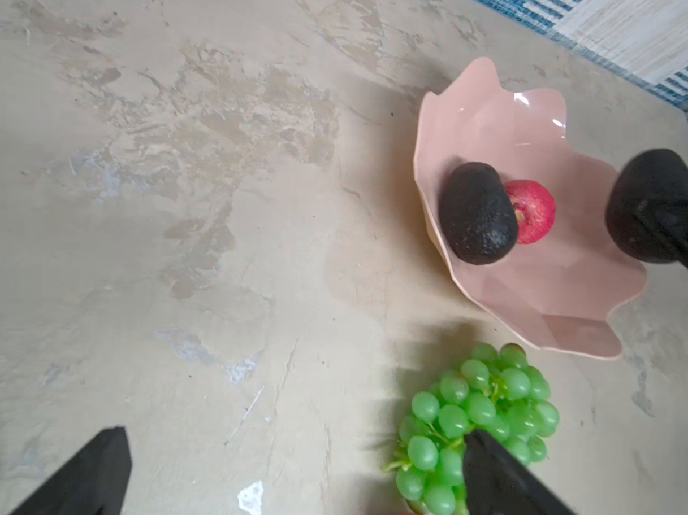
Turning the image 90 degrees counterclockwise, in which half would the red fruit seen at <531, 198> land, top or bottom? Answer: top
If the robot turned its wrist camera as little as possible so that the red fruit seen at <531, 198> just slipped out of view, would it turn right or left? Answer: left
